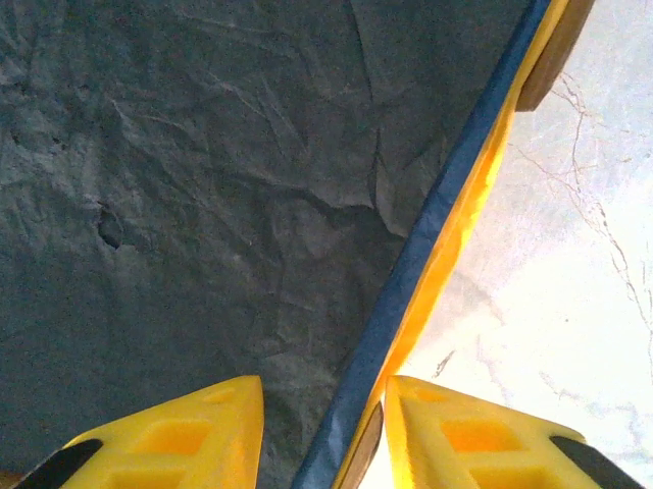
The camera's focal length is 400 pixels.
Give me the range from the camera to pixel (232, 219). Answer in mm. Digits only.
99
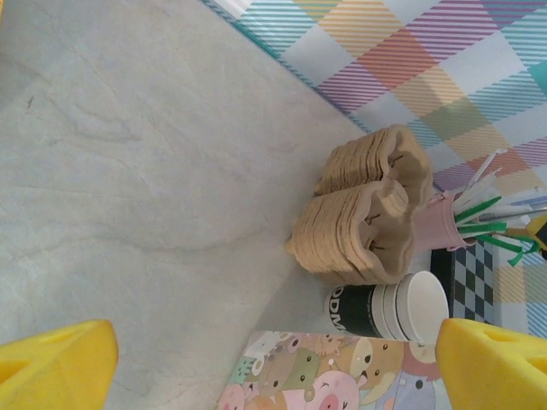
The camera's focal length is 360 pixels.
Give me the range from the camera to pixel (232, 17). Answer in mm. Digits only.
531
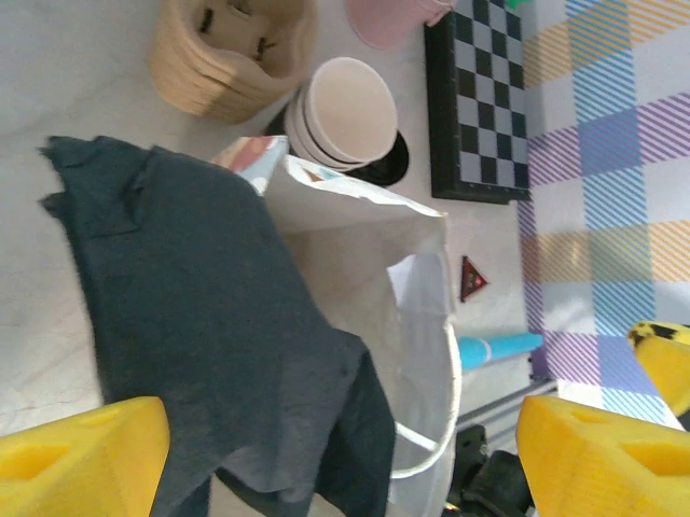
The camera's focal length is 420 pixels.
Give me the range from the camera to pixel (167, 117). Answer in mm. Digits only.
407
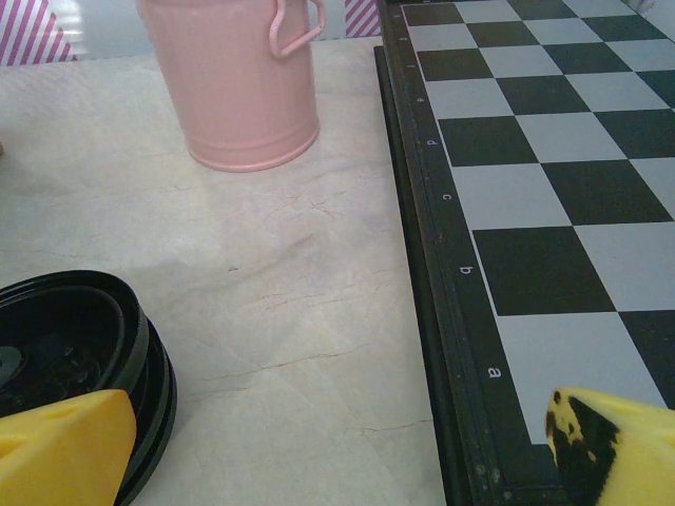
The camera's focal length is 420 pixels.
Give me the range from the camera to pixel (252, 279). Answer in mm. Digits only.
205
